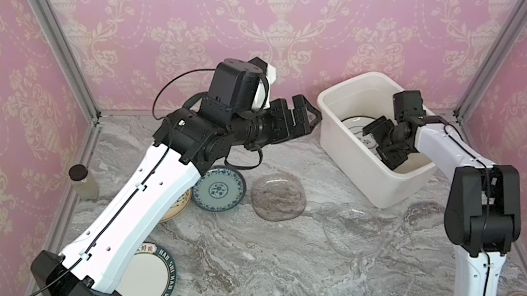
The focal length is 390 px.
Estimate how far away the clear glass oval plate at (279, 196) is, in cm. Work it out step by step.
Physical size ≈ 15.3 cm
Endpoints: (251, 196), (307, 196)
Size in pixels = 307 − 251 = 56 px
Depth = focal length × physical size / size in pixels = 390 × 15.3 / 56 = 106.6 cm
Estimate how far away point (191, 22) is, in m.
1.026
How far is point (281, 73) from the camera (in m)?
1.156
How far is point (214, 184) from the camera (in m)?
1.065
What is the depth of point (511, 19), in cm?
99.7
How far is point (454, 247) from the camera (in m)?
0.647
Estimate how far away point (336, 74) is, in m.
1.160
